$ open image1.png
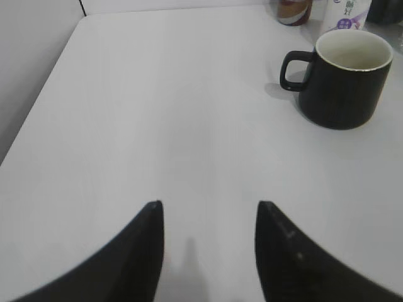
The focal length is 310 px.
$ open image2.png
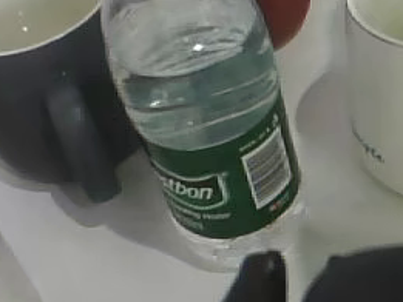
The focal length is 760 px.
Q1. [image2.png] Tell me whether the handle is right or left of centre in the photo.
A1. left

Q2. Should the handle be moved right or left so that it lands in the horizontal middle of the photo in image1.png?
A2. left

